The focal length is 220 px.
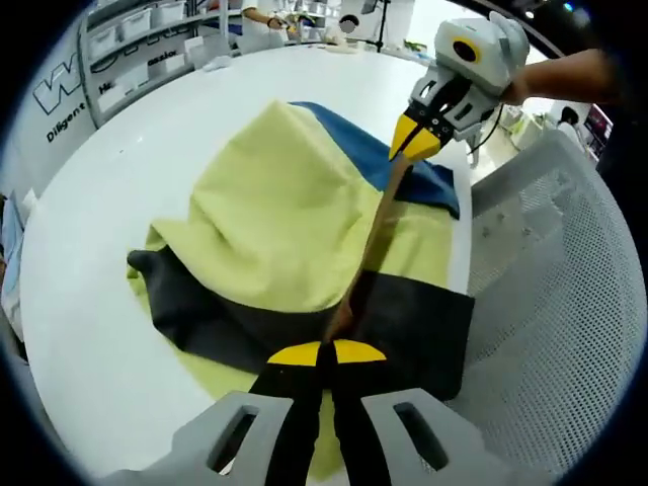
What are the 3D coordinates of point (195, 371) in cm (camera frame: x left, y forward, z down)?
(8.9, 10.5, 8.6)

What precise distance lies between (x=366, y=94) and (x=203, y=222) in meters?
0.44

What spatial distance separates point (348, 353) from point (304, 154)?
0.515ft

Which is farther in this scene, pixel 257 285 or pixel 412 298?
pixel 412 298

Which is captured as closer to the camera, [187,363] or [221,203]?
[187,363]

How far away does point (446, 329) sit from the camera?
0.448ft

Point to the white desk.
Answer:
[91,253]

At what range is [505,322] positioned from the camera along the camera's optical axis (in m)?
0.12

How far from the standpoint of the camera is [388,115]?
0.33 m

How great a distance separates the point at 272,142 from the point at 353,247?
115mm

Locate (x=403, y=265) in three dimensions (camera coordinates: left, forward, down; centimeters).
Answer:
(-6.1, 16.6, 1.9)

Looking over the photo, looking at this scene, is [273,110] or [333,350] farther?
[273,110]

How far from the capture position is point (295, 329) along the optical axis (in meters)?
0.12

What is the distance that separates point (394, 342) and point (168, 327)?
15.8 cm

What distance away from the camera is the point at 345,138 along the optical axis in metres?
0.22

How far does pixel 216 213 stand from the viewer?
0.465ft

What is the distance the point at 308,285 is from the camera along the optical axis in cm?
14.0

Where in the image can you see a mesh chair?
[567, 304]

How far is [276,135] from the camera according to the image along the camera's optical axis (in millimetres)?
170
